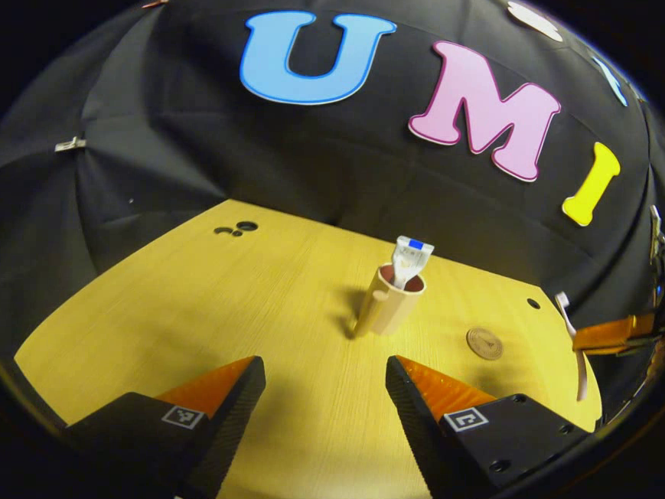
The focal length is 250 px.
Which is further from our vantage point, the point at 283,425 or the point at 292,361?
the point at 292,361

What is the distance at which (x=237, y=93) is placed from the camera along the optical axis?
42.1cm

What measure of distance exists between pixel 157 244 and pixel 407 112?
1.977ft

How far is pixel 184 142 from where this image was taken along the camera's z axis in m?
0.51

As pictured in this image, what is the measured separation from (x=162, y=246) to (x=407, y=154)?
56.5cm

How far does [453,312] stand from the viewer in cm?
44.6

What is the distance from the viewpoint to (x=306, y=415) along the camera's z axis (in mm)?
215

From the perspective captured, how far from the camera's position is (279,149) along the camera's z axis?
20.79 inches

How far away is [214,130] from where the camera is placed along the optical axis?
19.55 inches

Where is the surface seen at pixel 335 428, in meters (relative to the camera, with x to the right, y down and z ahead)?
(0.004, 0.228, 0.205)

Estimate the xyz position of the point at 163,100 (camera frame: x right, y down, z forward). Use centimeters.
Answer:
(-44.6, -45.5, 41.3)

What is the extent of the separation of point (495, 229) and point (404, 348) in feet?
1.50

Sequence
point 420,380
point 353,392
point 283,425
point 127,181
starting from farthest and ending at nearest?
1. point 127,181
2. point 353,392
3. point 283,425
4. point 420,380

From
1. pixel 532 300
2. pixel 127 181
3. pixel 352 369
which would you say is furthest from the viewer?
pixel 532 300

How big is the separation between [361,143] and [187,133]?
0.46 m

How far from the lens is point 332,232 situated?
641 millimetres

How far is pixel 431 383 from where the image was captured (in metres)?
0.10

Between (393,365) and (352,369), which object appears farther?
(352,369)

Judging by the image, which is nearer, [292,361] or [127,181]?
[292,361]

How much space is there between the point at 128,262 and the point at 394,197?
605mm

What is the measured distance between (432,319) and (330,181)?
0.42 m

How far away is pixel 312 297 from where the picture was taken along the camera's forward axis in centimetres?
40.7

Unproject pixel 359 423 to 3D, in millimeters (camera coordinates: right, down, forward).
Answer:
(32, 230, 216)
